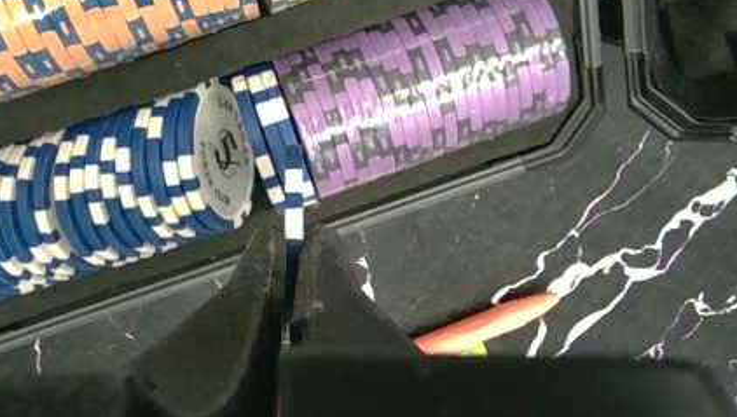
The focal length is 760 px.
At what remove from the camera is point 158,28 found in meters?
0.154

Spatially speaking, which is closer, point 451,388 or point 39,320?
point 451,388

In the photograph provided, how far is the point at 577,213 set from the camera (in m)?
0.301

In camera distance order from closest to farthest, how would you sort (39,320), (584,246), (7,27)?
(7,27)
(39,320)
(584,246)

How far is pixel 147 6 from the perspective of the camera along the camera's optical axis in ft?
0.486

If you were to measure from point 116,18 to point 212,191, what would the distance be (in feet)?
0.158

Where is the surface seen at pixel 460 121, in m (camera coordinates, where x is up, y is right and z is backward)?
(0.021, 0.022, -0.183)

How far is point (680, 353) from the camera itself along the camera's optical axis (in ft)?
1.194

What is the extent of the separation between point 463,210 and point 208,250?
11.6cm

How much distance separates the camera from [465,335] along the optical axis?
309 mm

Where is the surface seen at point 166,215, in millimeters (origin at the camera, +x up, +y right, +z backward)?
(-2, -48, -179)

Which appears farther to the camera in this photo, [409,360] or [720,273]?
[720,273]

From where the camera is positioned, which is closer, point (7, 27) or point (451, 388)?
point (451, 388)

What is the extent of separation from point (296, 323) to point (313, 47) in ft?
0.326

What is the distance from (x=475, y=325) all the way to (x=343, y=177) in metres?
0.146

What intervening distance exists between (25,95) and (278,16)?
60mm

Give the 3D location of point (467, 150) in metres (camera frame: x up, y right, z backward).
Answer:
(0.016, 0.026, -0.205)

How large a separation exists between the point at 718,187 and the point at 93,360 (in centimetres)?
25.3

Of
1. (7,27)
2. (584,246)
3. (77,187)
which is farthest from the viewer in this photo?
(584,246)

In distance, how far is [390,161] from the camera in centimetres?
18.5

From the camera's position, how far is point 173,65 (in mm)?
171

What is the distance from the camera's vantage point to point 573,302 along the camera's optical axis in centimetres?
32.7

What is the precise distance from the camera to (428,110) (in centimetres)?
17.9
